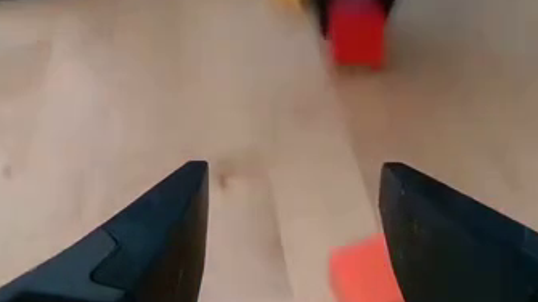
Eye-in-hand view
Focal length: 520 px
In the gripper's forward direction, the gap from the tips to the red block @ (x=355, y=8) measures 0.213 m.
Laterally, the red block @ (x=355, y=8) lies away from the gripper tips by 0.053 m right.
